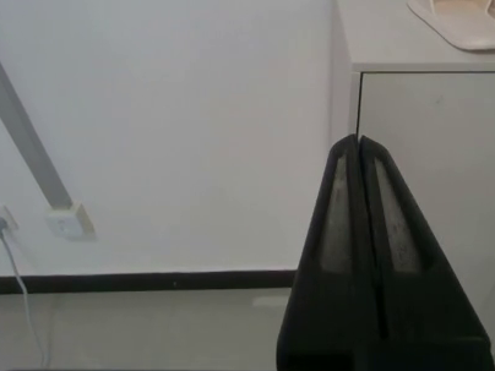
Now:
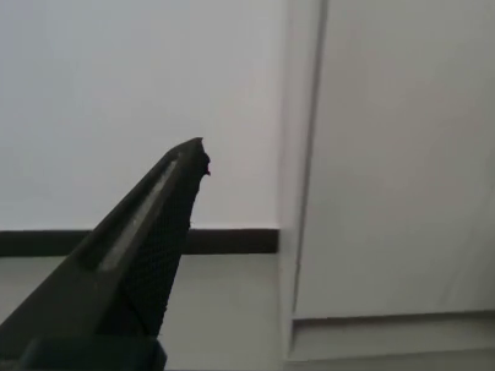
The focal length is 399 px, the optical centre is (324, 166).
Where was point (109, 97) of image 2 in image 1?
[191, 180]
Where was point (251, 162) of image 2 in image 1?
[304, 218]
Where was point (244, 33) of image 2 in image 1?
[296, 130]
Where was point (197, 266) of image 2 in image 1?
[262, 295]
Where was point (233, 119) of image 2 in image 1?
[288, 189]
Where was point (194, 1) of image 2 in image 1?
[255, 111]
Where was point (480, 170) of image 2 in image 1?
[488, 259]
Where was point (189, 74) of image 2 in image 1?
[252, 161]
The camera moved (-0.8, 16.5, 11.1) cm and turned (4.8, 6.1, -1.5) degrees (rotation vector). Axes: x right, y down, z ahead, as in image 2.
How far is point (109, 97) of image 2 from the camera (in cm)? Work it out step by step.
In image 1: (191, 180)
Lens distortion: small
Without the rotation = (191, 180) rotated by (-4.8, -6.1, 1.5) degrees = (140, 211)
Parallax in y = 211 - 97 = 114 px
Pixels from centre = 211 - 166 = 45 px
Depth = (focal length * move down - pixels from centre * move ahead) / parallax = (399 * 16.5 - 45 * 11.1) / 114 = (6583.5 - 499.5) / 114 = 6084 / 114 = 53.4 cm
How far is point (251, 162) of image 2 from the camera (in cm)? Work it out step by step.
In image 1: (304, 218)
Lens distortion: small
Without the rotation = (304, 218) rotated by (-4.8, -6.1, 1.5) degrees = (259, 252)
Parallax in y = 252 - 162 = 90 px
Pixels from centre = 252 - 166 = 86 px
Depth = (focal length * move down - pixels from centre * move ahead) / parallax = (399 * 16.5 - 86 * 11.1) / 90 = (6583.5 - 954.6) / 90 = 5628.9 / 90 = 62.5 cm
